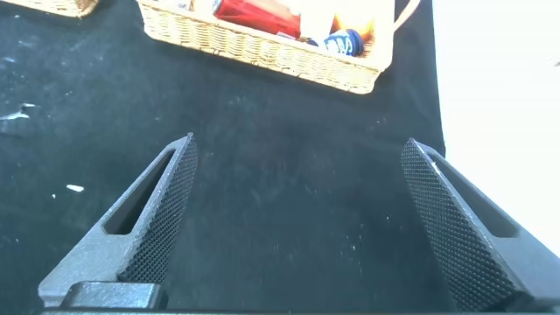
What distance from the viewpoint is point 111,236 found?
82mm

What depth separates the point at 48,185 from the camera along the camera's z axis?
13.63 inches

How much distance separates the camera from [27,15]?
0.447 metres

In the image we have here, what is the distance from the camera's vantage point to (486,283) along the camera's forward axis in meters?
0.079

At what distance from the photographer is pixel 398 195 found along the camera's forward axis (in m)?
0.406

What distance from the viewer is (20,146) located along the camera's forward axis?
360 millimetres

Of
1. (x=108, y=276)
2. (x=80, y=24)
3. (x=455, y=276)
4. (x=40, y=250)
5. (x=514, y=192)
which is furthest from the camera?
(x=80, y=24)

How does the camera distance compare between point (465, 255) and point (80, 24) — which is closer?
point (465, 255)

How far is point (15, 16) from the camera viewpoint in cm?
44.2

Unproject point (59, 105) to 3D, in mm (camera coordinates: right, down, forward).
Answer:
(-304, -76, 391)

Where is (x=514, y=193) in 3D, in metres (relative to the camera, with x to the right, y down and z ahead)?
(0.319, 0.045, 0.379)

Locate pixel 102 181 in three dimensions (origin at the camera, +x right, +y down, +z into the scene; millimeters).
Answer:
(-221, 27, 357)

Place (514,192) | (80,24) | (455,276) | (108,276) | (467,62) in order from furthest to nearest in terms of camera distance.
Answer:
1. (467,62)
2. (80,24)
3. (514,192)
4. (455,276)
5. (108,276)

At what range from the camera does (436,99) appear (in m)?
0.498

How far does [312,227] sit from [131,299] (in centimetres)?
31.8

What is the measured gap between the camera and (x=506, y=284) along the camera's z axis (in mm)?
73

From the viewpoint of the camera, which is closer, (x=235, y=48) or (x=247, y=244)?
(x=247, y=244)

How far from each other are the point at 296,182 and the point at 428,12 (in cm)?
48.8

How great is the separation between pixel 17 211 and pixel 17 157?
0.071 m

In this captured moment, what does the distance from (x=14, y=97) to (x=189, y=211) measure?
0.294 meters

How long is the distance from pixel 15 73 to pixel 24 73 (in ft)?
0.039

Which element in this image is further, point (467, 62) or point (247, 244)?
point (467, 62)

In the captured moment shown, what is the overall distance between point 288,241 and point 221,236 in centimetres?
8.3
